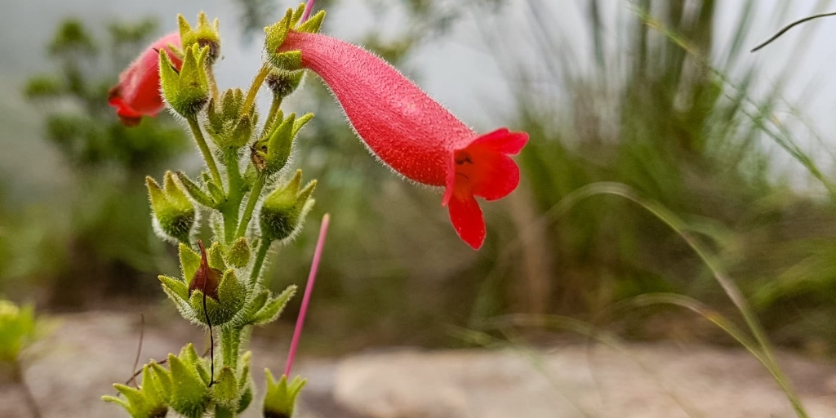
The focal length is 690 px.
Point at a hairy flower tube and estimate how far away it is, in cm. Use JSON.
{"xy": [409, 127], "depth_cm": 8.0}
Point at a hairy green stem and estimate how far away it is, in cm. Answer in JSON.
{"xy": [205, 150], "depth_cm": 8.4}
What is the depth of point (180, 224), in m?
0.086
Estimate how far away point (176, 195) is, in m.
0.087
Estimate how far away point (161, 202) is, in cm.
8.6
